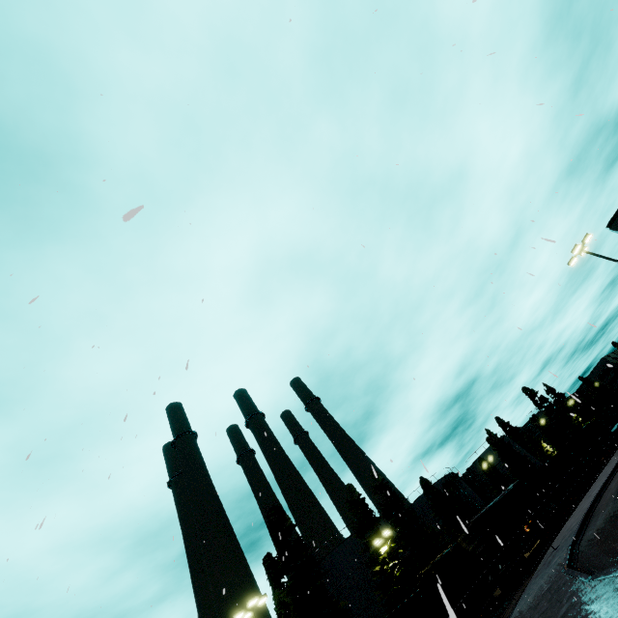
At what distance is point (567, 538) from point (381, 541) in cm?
1772

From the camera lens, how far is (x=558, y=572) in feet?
56.6

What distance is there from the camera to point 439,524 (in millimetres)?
48062

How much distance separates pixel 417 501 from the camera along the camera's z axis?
5091 centimetres

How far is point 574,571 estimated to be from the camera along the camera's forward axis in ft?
47.4

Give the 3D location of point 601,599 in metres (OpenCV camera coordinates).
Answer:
(8.93, 8.87, 9.45)

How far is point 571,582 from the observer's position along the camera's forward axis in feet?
44.5

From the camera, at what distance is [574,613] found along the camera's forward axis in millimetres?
10453

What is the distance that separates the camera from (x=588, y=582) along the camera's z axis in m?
11.6

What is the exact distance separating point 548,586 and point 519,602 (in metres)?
6.14

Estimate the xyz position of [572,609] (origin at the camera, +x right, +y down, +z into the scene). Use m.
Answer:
(9.28, 10.61, 10.90)

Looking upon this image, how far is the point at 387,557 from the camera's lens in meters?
32.3

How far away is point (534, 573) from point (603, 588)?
70.9 ft

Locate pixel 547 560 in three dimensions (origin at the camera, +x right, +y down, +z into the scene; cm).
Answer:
(1780, 1874, 2302)

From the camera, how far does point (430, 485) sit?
4750 centimetres

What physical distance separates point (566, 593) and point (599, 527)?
9257 mm
